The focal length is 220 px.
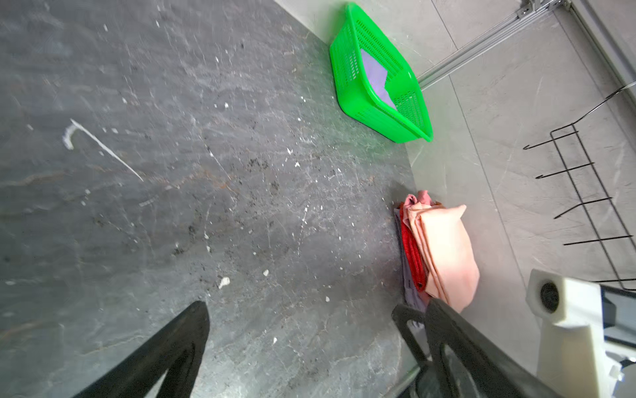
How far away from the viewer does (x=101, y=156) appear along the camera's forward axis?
0.205 meters

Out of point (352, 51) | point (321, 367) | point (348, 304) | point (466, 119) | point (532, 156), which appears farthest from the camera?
point (466, 119)

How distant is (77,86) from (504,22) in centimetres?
92.5

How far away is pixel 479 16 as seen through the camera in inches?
23.76

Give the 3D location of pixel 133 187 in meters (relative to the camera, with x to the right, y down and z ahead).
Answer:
(-0.178, -0.003, 0.214)

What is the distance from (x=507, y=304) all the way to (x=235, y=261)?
0.688 m

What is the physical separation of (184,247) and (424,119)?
70.8cm

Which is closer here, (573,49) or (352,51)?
(352,51)

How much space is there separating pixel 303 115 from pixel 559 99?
0.634 m

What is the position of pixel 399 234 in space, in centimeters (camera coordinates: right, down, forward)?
(20.0, 10.1, 54.7)

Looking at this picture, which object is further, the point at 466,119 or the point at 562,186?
the point at 466,119

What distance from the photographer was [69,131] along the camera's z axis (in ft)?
0.640

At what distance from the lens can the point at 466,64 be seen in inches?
28.04

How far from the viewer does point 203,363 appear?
209 mm

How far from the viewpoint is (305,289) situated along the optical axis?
12.27 inches

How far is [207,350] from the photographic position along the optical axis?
0.704 feet

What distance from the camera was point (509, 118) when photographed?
61.3 centimetres

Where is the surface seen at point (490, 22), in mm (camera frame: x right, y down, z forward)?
(486, -439, 623)

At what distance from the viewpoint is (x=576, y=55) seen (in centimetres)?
53.2

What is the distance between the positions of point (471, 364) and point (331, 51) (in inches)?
24.21

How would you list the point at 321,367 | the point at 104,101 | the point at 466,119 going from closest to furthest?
the point at 104,101
the point at 321,367
the point at 466,119

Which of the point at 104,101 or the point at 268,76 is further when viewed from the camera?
the point at 268,76

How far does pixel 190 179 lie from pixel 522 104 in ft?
2.621
